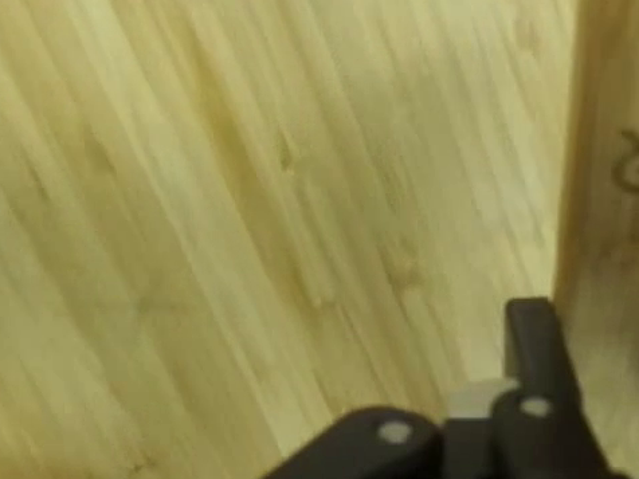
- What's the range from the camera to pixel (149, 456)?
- 0.258 m
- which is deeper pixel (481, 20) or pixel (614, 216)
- pixel (481, 20)
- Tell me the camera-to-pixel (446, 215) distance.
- 0.243 m
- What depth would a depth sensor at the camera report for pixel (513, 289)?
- 0.251 m
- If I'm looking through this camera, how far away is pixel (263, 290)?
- 0.245 m
